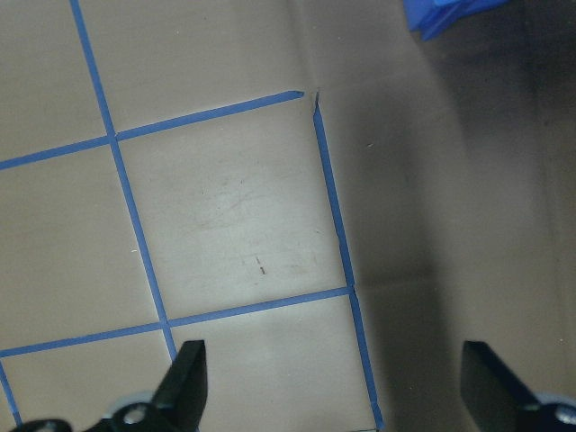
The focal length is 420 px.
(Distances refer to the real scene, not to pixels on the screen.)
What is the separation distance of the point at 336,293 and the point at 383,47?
28.7 cm

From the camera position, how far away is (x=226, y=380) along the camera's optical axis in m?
0.54

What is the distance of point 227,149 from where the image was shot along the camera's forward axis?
19.08 inches

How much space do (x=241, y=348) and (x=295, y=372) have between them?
74 mm

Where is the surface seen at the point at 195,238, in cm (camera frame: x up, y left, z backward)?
(-2.7, 11.7, -50.6)

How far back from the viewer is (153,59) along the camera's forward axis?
0.47 metres

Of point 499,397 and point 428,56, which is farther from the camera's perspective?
point 428,56

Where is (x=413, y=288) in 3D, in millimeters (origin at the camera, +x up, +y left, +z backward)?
(-86, -145, -496)

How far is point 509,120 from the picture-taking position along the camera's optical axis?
456mm

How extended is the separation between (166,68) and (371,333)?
1.295ft

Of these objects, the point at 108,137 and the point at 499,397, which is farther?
the point at 108,137

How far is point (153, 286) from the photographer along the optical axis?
0.52 meters

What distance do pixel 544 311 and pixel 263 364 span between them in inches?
13.57

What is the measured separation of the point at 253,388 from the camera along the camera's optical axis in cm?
53.3

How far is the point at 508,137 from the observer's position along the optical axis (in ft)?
1.51

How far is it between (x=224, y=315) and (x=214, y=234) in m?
0.10

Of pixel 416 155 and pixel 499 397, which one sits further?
pixel 416 155

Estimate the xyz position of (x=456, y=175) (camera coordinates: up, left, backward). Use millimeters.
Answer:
(47, -186, -471)

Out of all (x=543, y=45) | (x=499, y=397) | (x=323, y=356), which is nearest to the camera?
(x=499, y=397)

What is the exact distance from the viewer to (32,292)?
533 mm

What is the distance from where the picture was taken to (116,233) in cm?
51.1

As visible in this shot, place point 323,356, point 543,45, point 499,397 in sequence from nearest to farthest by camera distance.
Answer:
point 499,397
point 543,45
point 323,356

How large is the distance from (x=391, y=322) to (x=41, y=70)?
510mm
